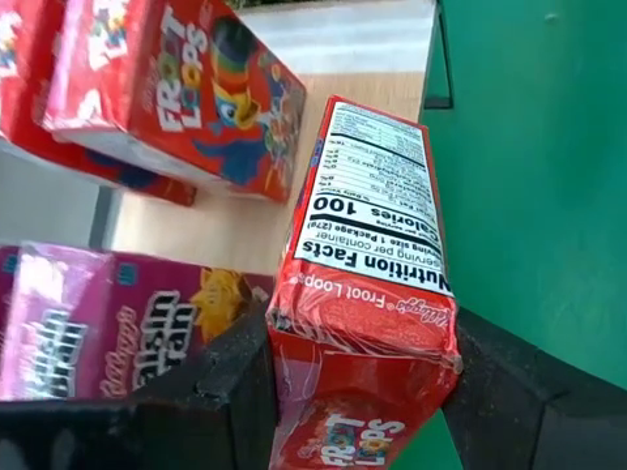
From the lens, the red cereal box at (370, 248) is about 4 in away.
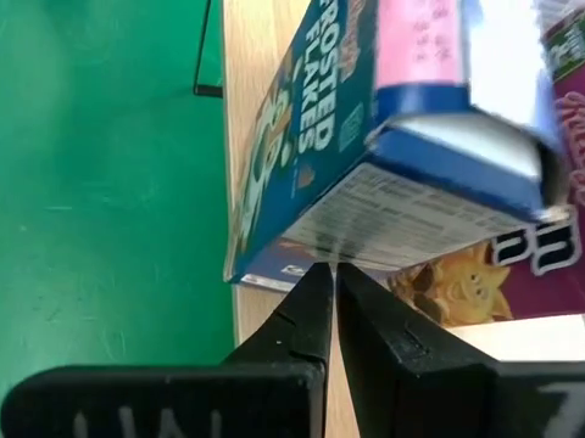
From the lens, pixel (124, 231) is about 12 in away.
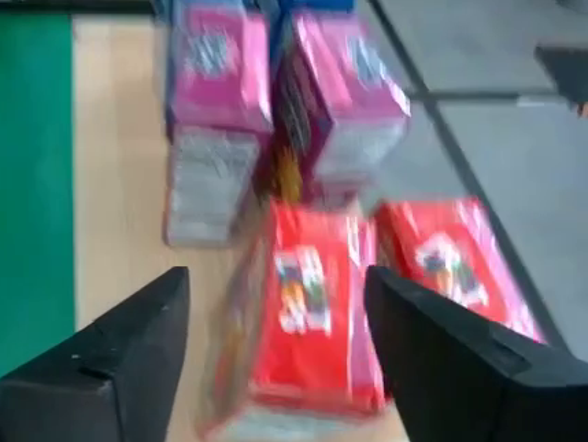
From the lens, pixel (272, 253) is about 6 in away.
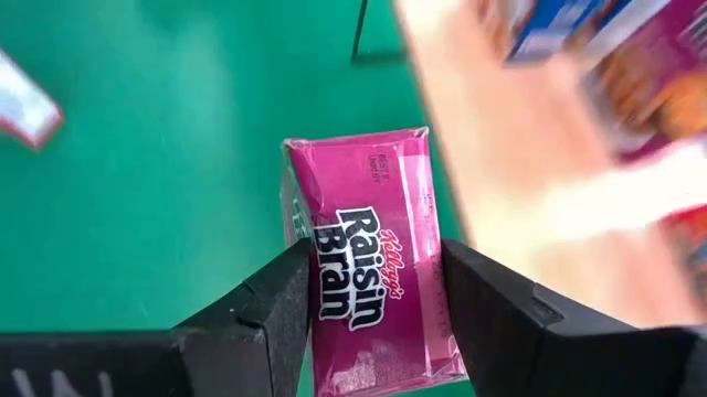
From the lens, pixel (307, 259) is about 4 in away.
